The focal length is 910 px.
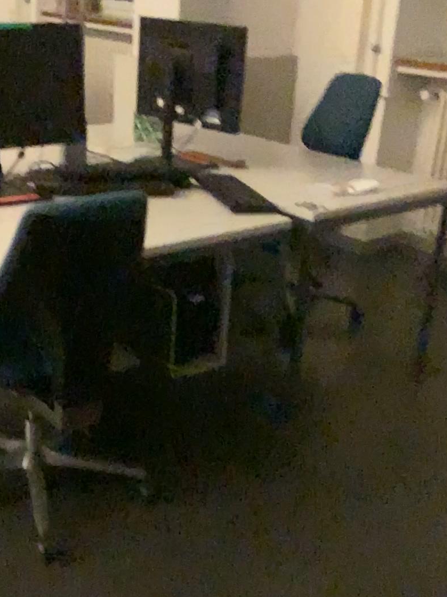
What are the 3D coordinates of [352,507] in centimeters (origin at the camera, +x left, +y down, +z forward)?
(-38, 61, 268)

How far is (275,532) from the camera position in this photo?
2522 mm

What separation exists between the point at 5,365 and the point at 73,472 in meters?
0.46

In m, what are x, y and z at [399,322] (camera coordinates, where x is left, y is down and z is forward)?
(-0.78, 0.11, 4.09)

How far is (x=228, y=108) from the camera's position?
3.42 metres

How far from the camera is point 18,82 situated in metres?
2.76

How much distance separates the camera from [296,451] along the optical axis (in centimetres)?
298

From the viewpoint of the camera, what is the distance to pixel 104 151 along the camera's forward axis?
11.7 ft

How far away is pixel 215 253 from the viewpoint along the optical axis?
3.06 metres

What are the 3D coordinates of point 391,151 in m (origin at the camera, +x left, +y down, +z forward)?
(-0.89, -0.78, 4.96)

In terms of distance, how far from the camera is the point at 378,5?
15.7ft

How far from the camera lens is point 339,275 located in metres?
4.69

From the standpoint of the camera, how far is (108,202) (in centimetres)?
221
